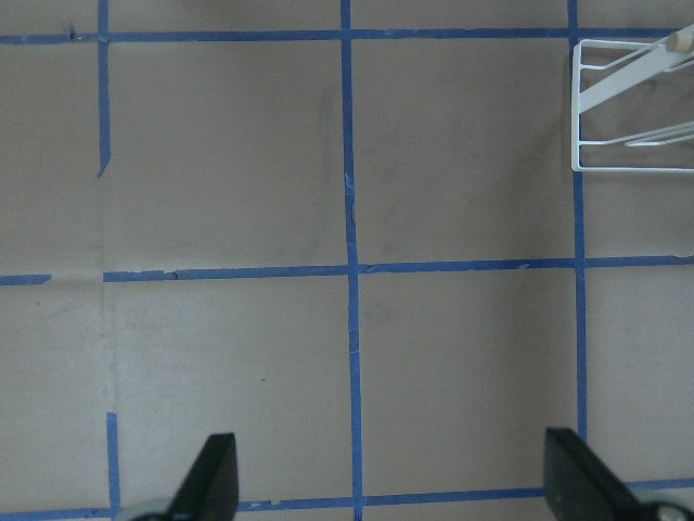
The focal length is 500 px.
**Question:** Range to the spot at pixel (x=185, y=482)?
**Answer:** About 12.1 cm.

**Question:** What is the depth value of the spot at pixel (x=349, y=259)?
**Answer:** 51.7 cm or so.

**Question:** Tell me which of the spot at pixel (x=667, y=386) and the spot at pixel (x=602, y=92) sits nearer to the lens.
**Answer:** Going with the spot at pixel (x=602, y=92).

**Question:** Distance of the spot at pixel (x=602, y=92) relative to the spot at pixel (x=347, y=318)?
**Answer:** It comes to 32.5 cm.

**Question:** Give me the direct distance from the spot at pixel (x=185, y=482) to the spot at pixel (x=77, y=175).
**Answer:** The distance is about 46.5 cm.

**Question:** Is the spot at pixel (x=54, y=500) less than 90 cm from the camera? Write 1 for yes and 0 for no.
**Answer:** 1

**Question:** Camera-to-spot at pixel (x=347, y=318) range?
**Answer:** Looks like 51.9 cm.

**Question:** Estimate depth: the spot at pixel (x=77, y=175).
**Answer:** Close to 50.0 cm.

